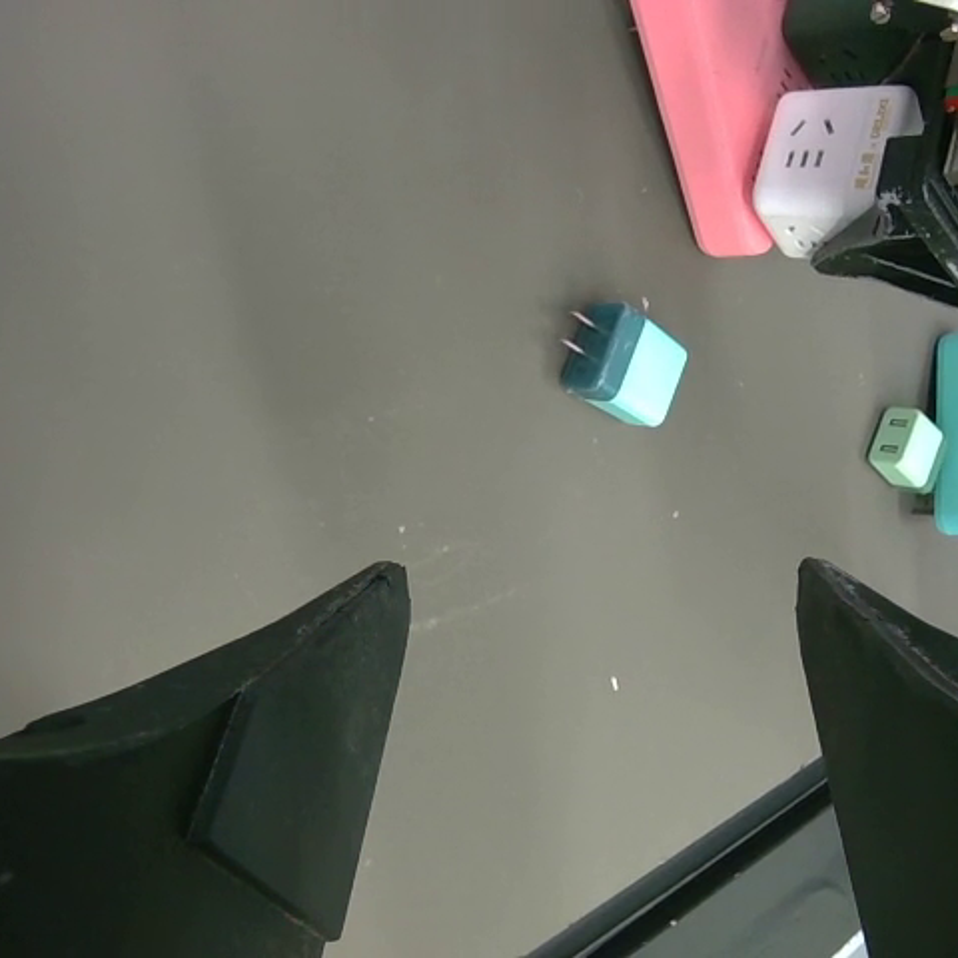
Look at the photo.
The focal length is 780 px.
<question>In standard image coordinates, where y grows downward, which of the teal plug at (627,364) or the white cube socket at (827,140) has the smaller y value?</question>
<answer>The white cube socket.</answer>
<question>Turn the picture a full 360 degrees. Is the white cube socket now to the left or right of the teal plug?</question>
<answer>Right.</answer>
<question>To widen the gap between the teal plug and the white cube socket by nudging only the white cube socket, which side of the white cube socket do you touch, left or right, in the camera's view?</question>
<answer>Left.</answer>
